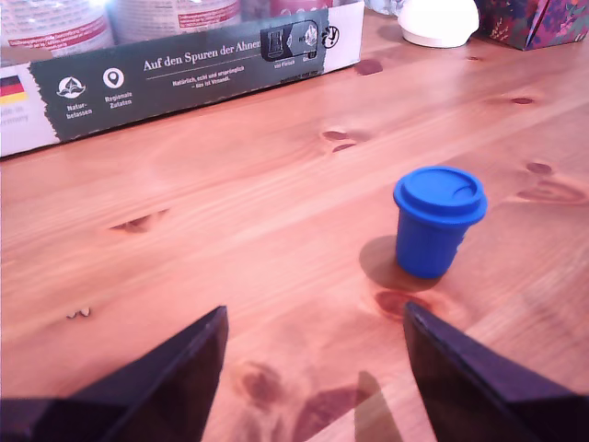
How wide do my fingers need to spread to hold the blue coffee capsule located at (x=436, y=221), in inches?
1.2in

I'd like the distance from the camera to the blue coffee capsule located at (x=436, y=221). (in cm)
15.6cm

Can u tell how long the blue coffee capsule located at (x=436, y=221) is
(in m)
0.046m

